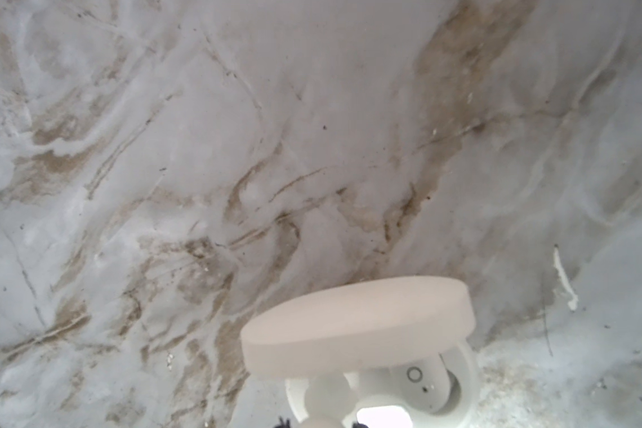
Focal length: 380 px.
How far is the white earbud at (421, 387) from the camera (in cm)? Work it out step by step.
Actual span ≈ 1.5 cm
Edge pixels: (400, 394), (450, 378)
Span in the image = sqrt((450 - 400)^2 + (394 - 378)^2) = 52 px
Depth = focal length * actual span / span in the image = 380 * 1.5 / 52 = 11.0 cm
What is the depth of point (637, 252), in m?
0.111
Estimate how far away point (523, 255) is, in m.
0.119
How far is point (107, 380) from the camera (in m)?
0.161
